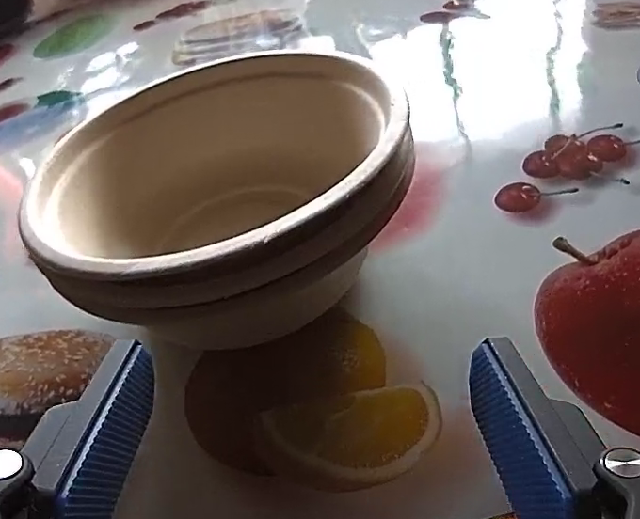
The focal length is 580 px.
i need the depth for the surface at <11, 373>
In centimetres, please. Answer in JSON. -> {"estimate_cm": 20.3}
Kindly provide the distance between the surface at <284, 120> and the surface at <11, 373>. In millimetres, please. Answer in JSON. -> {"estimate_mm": 149}
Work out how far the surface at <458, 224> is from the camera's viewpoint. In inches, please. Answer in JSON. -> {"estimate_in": 8.6}
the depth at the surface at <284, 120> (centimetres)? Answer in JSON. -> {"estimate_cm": 22.4}
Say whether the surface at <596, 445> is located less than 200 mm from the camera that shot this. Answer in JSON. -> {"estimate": true}
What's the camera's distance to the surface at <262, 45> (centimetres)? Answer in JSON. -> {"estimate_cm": 37.1}
